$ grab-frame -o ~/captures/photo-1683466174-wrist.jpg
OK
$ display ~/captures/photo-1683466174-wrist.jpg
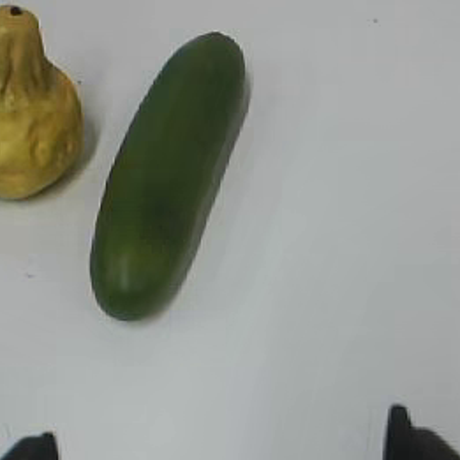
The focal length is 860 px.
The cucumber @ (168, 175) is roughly 5.3 centimeters across.
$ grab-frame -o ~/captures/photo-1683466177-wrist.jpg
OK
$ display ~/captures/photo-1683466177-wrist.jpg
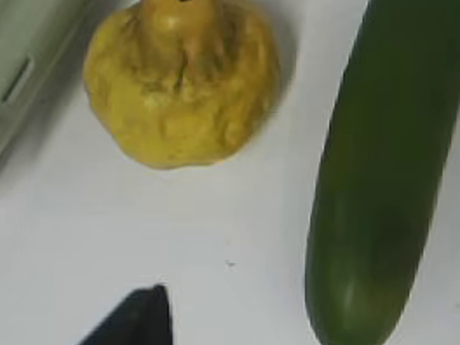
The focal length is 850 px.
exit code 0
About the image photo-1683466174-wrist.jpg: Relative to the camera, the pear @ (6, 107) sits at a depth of 39.7 centimeters.
